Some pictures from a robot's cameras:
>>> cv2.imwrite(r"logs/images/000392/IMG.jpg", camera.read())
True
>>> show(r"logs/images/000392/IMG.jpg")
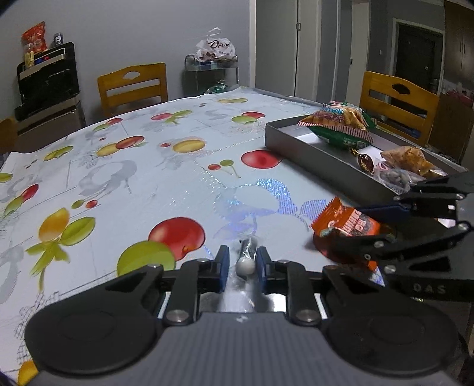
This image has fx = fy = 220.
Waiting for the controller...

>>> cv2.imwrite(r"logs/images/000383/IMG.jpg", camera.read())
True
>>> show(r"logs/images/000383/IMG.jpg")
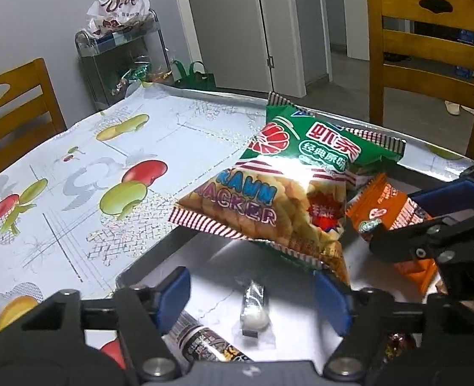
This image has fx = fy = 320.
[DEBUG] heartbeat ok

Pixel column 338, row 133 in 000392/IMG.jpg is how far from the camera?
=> 29.9 centimetres
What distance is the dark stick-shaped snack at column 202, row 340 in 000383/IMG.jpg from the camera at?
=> 15.0 centimetres
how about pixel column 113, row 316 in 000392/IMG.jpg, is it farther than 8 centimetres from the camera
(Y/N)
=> N
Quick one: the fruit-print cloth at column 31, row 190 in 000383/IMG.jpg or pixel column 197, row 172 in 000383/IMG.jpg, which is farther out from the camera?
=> the fruit-print cloth at column 31, row 190 in 000383/IMG.jpg
